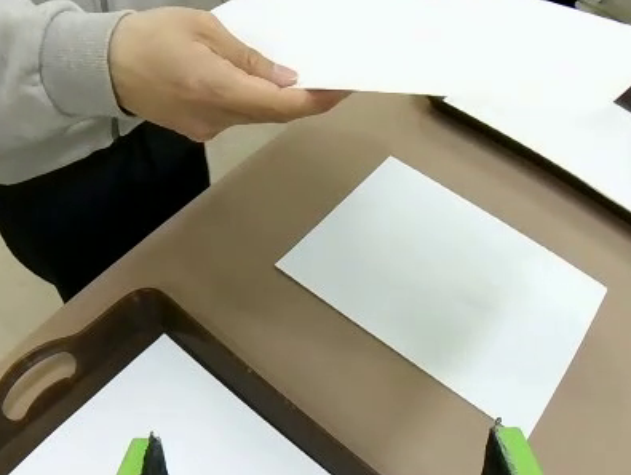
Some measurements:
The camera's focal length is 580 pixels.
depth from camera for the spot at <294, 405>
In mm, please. 464 mm
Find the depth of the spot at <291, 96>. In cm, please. 32.8 cm
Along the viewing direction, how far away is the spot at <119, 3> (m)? 0.535 m
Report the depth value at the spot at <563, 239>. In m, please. 0.622 m
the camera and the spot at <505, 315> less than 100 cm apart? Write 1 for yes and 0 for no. 1
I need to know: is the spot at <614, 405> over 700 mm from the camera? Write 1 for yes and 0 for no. 0
